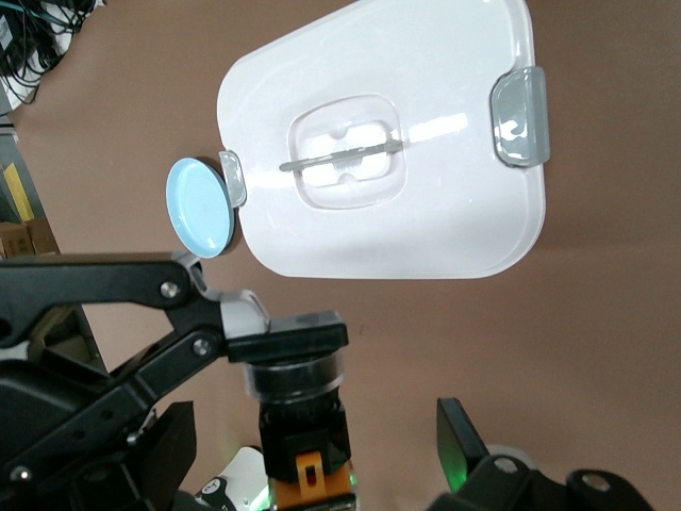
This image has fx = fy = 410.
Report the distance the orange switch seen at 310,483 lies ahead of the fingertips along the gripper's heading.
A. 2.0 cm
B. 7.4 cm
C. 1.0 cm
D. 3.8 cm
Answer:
B.
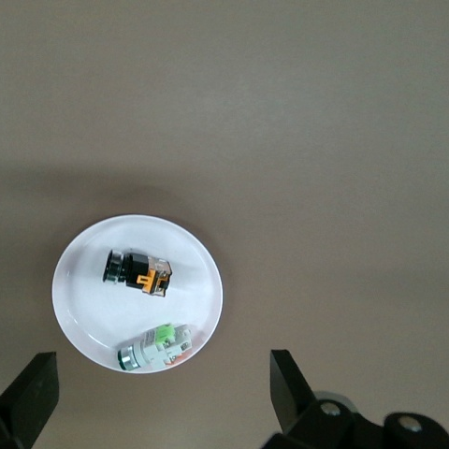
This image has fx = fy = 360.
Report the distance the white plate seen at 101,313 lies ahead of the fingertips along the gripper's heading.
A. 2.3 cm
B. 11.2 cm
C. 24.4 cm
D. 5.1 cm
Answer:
C.
